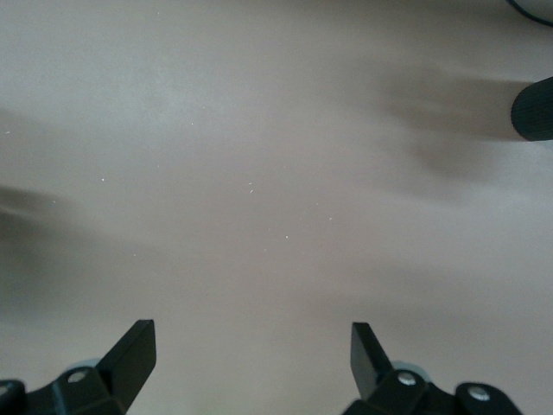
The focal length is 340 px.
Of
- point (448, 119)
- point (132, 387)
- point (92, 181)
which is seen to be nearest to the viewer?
point (132, 387)

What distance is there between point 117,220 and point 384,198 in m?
0.483

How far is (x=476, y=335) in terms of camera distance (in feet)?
1.998

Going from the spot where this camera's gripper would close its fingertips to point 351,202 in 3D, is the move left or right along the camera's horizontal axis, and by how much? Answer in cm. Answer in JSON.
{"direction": "right", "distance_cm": 13.8}

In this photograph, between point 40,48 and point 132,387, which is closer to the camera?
point 132,387

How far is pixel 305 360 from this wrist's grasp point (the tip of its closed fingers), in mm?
525

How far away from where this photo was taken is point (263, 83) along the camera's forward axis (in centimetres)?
56.8

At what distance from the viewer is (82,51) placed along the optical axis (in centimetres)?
57.6

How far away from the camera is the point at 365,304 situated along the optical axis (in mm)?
612

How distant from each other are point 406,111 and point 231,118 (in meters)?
0.299

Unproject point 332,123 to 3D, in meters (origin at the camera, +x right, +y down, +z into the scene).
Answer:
(0.091, -0.146, 0.571)

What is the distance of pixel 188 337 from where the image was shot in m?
0.638

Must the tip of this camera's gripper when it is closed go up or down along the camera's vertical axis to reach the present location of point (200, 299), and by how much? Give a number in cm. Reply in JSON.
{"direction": "down", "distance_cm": 11.0}

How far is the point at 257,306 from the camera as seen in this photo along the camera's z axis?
623 millimetres

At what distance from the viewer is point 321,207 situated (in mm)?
591

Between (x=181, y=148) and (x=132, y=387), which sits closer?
(x=132, y=387)

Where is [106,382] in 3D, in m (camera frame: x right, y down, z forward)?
(-0.058, 0.059, 0.113)

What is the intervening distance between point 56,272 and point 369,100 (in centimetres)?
65.7

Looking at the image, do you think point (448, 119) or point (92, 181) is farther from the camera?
point (92, 181)

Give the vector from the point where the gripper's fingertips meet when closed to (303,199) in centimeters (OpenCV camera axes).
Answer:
(5.5, -7.7, 42.7)

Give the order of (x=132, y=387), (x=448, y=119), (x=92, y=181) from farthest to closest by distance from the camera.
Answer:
(x=92, y=181) → (x=448, y=119) → (x=132, y=387)

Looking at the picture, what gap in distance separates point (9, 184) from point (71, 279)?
0.683 ft

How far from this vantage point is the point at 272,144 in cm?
58.1

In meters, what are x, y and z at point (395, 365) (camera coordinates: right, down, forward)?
(0.220, 0.295, 0.625)

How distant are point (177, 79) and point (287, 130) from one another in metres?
0.208

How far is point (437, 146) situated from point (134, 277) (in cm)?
59.6

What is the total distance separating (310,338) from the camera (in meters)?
0.626
